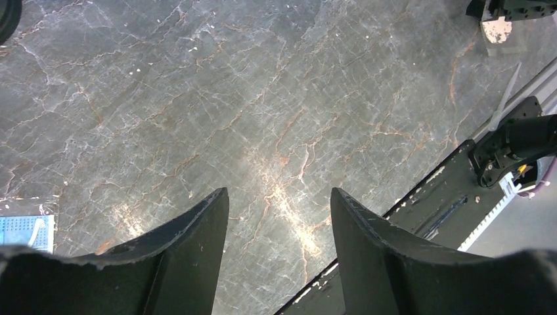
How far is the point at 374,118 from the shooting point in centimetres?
37.4

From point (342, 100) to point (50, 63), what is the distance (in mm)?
302

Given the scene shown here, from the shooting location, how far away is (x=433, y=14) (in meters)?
0.425

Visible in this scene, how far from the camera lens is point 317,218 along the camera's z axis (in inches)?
13.25

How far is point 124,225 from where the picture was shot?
0.263m

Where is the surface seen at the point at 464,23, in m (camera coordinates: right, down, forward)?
(0.290, -0.216, 0.450)

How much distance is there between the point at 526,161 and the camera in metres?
0.446

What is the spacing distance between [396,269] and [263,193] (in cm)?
25.5

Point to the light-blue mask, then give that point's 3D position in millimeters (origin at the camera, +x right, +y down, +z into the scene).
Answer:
[25,231], at (-216, 61, 236)

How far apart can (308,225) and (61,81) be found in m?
0.283

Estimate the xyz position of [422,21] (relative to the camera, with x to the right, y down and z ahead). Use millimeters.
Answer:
(206, -203, 416)

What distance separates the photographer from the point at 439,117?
418mm

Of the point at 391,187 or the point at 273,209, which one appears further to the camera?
the point at 391,187

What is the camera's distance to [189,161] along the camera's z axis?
28.8cm

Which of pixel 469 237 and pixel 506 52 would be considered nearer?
pixel 469 237

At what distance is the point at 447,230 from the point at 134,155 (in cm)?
41.8

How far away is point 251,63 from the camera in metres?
0.317

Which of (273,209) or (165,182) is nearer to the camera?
(165,182)
